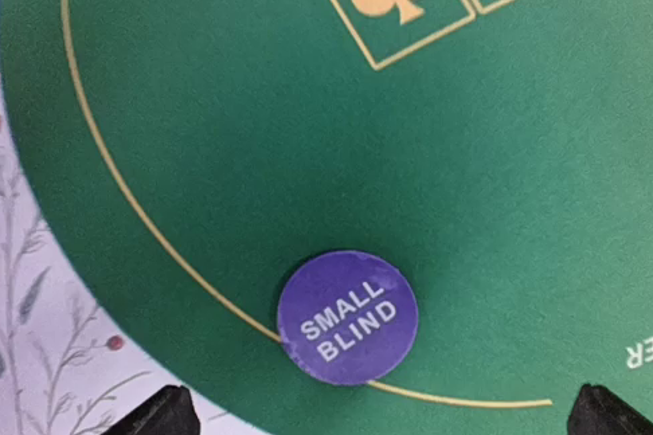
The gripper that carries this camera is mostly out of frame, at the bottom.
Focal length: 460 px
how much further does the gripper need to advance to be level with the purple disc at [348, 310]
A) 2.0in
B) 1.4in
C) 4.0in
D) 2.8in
A)
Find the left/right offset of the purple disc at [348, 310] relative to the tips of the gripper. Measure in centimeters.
1.1cm to the left
